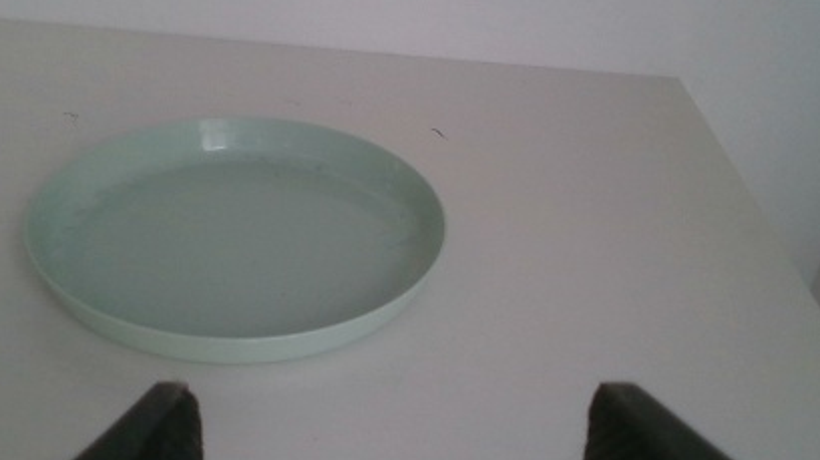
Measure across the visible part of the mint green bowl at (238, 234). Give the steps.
Physical size ~ 18.0 cm
Opposite edges: (27, 241), (441, 241)
Size in pixels = 441 - 27 = 414 px
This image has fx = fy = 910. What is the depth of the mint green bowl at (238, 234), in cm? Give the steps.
Depth = focal length * physical size / size in pixels = 910 * 18.0 / 414 = 39.6 cm
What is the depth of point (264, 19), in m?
0.622
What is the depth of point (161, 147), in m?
0.468
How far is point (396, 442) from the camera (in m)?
0.314
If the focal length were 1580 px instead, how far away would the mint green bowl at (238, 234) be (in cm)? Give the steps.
Depth = focal length * physical size / size in pixels = 1580 * 18.0 / 414 = 68.7 cm
